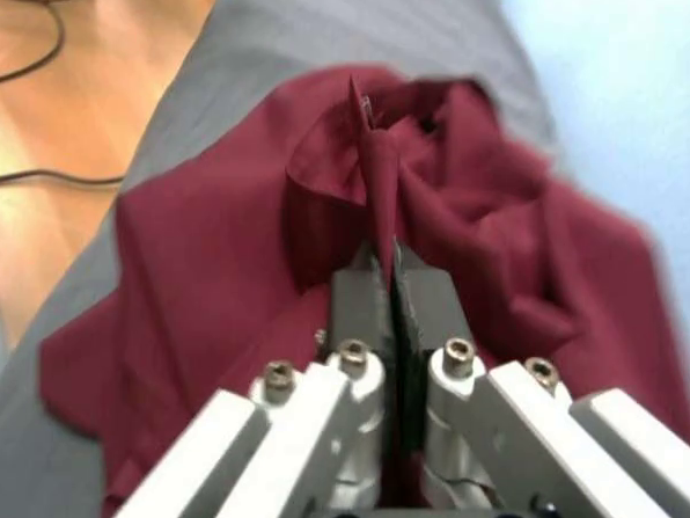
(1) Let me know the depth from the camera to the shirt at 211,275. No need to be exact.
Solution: 184 millimetres
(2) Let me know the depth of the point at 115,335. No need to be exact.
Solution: 183 millimetres
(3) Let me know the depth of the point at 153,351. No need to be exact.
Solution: 179 millimetres
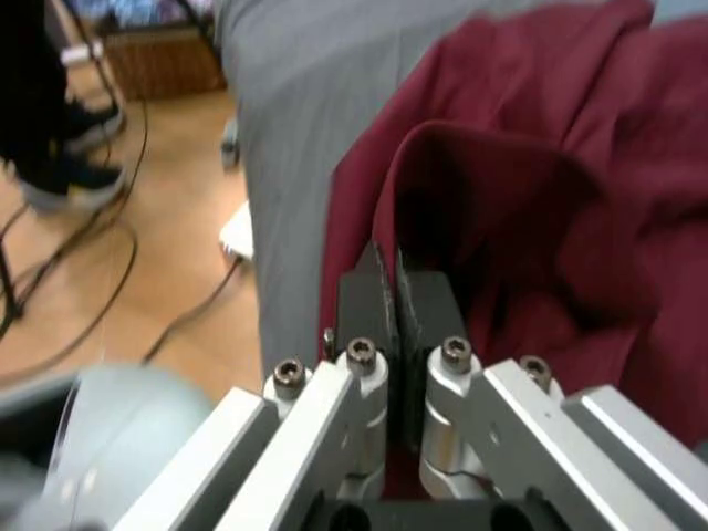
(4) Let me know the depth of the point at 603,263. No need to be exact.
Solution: 144 millimetres
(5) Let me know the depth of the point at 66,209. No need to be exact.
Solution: 1027 millimetres
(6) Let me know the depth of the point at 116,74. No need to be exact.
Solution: 1296 millimetres
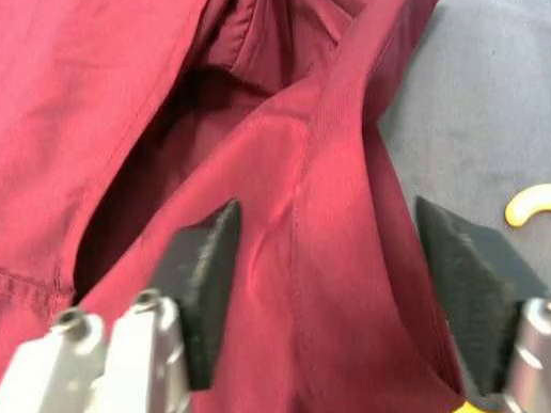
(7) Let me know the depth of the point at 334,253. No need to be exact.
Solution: 129 millimetres
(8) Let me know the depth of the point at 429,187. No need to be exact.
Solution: 209 millimetres
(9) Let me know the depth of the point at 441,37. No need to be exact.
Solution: 246 millimetres
